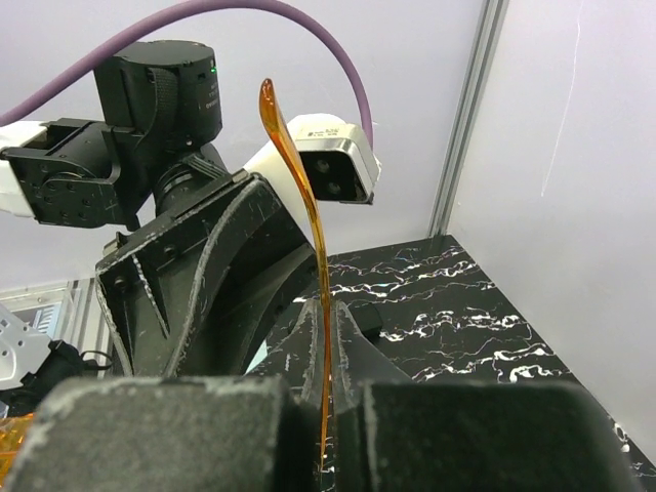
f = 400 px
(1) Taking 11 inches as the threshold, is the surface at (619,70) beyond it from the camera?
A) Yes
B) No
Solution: A
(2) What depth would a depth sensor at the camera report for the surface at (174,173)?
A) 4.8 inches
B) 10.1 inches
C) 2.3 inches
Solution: B
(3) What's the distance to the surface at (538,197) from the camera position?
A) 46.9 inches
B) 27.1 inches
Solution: B
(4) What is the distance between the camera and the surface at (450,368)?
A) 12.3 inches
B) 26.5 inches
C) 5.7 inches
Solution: B
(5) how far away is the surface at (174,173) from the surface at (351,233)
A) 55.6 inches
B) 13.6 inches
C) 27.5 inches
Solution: C
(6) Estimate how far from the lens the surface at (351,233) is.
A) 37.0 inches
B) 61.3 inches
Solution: A
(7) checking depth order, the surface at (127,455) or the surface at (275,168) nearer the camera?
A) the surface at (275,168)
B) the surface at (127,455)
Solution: B
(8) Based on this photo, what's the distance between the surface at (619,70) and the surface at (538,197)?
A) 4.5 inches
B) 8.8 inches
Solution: B
